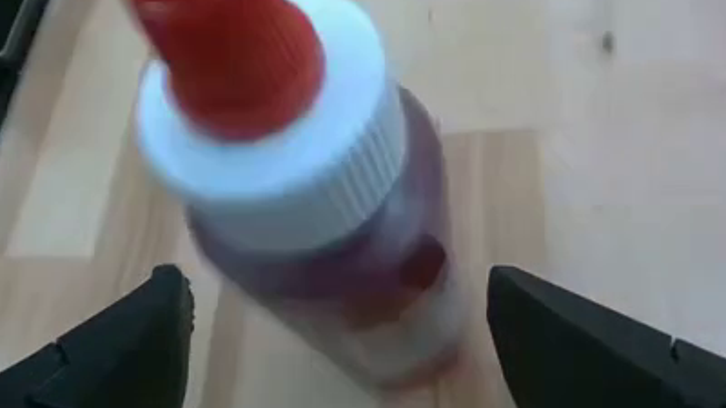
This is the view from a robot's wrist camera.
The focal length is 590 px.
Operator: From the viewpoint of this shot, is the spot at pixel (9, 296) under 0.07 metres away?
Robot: no
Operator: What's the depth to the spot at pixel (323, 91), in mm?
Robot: 61 millimetres
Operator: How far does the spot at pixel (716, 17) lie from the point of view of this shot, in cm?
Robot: 16.2 centimetres
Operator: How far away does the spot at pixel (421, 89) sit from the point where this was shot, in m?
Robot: 0.170 metres
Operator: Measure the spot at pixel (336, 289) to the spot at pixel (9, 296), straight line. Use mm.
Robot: 139 millimetres
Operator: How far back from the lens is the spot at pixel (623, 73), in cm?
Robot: 16.0 centimetres
